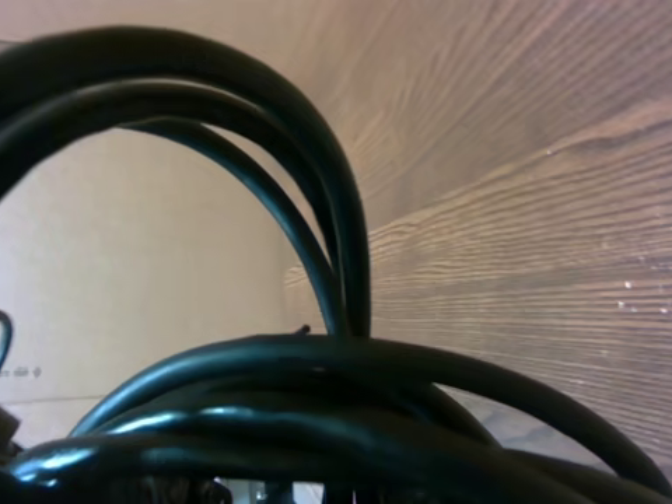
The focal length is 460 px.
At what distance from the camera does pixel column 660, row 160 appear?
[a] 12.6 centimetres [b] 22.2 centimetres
b
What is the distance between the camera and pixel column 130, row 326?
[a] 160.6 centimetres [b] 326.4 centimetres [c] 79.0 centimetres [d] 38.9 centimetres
c
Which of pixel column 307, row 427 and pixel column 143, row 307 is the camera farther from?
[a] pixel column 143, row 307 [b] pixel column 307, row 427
a
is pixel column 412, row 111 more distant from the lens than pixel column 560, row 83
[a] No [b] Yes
b
